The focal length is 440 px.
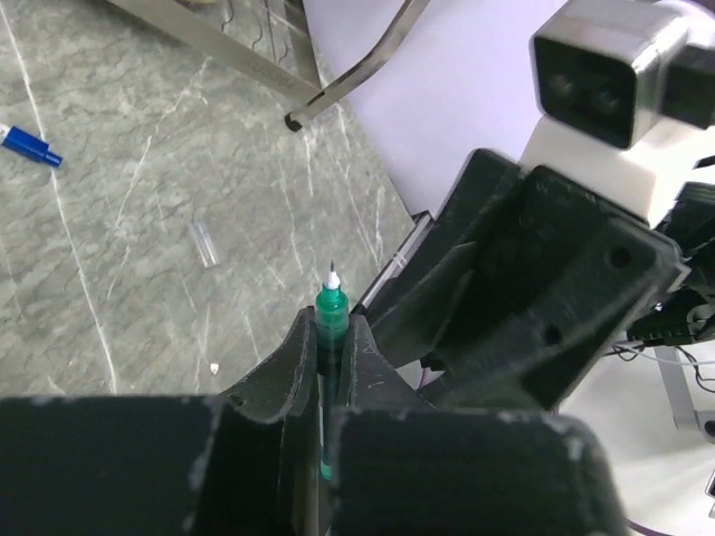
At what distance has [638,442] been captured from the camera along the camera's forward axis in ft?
3.004

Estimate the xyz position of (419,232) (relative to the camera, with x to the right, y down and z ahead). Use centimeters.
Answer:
(10.3, -6.2, 71.1)

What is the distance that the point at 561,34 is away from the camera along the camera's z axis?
140 mm

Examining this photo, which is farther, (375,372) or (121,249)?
(121,249)

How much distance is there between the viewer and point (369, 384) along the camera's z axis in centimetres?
8.5

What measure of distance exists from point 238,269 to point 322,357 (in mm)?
333

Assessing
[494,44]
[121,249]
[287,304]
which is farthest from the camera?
[494,44]

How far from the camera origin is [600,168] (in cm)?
15.6

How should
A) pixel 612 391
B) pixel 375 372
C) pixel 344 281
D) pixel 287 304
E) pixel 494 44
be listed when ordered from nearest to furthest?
pixel 375 372 < pixel 287 304 < pixel 344 281 < pixel 494 44 < pixel 612 391

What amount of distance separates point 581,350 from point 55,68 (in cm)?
40.2

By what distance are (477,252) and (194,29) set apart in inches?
13.24

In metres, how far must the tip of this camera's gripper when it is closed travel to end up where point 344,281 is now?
0.386

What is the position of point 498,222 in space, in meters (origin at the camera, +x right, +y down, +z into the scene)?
(0.057, -0.019, 0.174)

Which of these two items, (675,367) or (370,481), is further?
(675,367)

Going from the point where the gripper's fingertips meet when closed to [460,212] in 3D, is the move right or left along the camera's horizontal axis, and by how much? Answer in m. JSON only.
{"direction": "right", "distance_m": 0.047}

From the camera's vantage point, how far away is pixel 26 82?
1.028ft

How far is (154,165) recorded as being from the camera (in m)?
0.376

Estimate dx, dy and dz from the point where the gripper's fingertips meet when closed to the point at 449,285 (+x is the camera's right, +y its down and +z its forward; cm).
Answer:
(4.4, -1.2, 3.1)

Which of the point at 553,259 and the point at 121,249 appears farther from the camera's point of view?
the point at 121,249

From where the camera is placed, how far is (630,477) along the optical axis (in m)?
0.968

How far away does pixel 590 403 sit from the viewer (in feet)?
2.999

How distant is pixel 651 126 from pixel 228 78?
17.03 inches

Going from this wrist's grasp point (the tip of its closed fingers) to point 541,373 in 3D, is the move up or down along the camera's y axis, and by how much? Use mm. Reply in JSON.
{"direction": "down", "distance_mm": 20}

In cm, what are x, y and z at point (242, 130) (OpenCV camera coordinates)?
(-12.1, -15.1, 46.8)

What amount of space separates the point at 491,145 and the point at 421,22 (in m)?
0.198

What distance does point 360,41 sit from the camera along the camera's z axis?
0.647 metres
